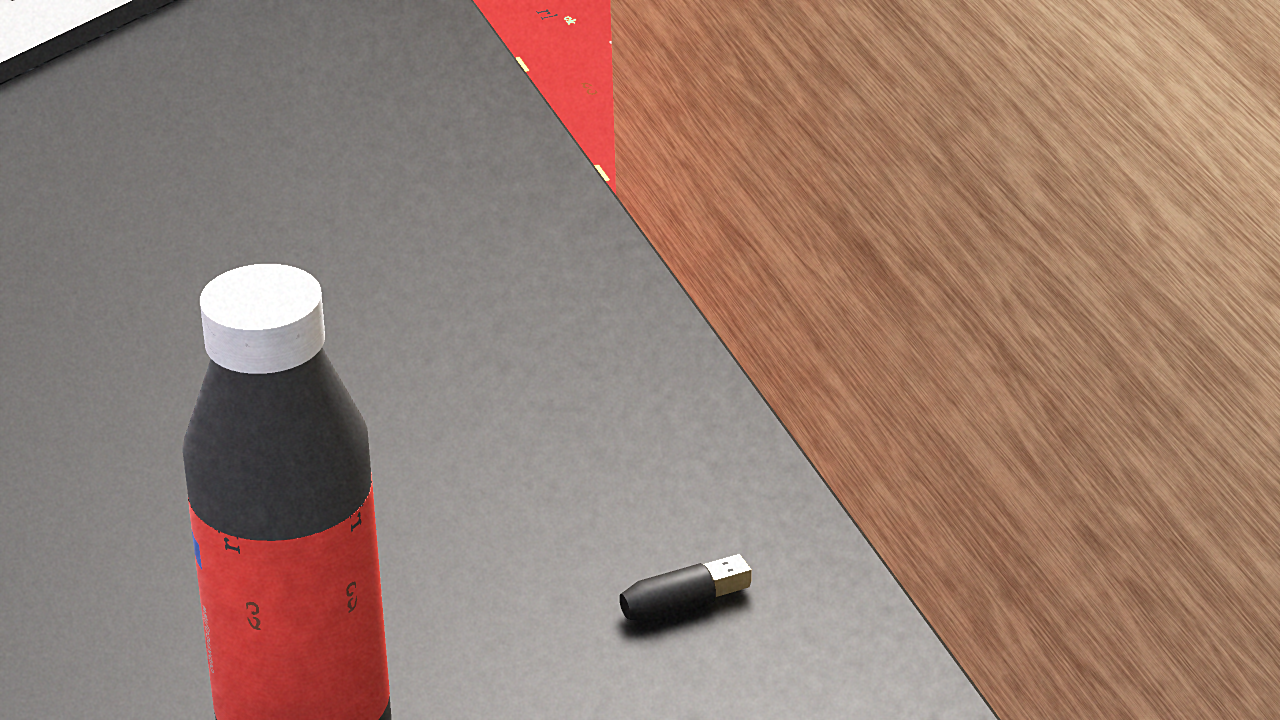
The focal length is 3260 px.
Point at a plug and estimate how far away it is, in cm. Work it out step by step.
Position in the image: (684, 588)
Endpoints: (621, 607), (750, 570)
Size in pixels = √((750 − 621)² + (607 − 570)²) = 134 px
True size ≈ 3.9 cm
Distance = focal length × true size ÷ size in pixels = 3260 × 3.9 ÷ 134 = 94.9 cm
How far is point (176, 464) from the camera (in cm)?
99.6
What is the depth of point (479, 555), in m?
0.955
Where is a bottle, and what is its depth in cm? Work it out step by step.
Position in the image: (283, 511)
Endpoints: (189, 504), (372, 487)
Size in pixels = √((372 − 189)² + (504 − 487)²) = 184 px
True size ≈ 4.7 cm
Distance = focal length × true size ÷ size in pixels = 3260 × 4.7 ÷ 184 = 83.3 cm
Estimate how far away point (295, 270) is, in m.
0.818
